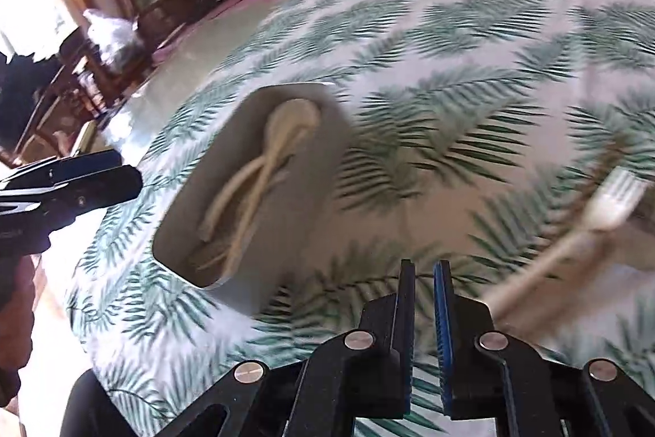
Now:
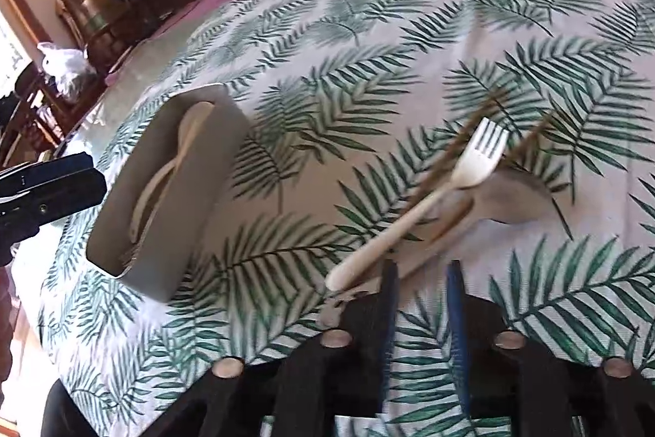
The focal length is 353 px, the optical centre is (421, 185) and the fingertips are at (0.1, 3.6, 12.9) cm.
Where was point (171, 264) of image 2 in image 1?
[265, 276]
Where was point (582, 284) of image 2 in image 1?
out of view
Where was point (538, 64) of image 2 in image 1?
[649, 112]
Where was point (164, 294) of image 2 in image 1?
[252, 307]
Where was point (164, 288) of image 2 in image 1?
[252, 300]
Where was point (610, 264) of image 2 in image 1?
out of view
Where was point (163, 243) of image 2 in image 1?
[262, 254]
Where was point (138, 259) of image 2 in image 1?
[237, 271]
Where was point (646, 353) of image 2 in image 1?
out of view
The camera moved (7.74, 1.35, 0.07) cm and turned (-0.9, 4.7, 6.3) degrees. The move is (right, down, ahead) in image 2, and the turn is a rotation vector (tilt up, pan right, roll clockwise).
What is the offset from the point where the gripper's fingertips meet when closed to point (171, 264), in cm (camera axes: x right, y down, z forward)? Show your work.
Match in image 1: (265, 276)
Lens distortion: too large to triangulate
Depth: about 22.7 cm
Right of the camera: about -20.2 cm
Down from the camera: about 6.4 cm
Offset = (right, down, depth) - fingertips = (-20.2, 6.4, 22.7) - (0.1, 3.6, 12.9) = (-20.3, 2.8, 9.8) cm
If I closed now, would that point be between the fingertips? no
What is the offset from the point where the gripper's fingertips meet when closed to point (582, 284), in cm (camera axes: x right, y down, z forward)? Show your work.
Match in image 1: out of view, so can't triangulate
Depth: about 17.8 cm
Right of the camera: about 9.0 cm
Down from the camera: about 5.5 cm
Offset = (right, down, depth) - fingertips = (9.0, 5.5, 17.8) - (0.1, 3.6, 12.9) = (8.9, 1.9, 4.9) cm
If I closed now, would that point be between the fingertips? no
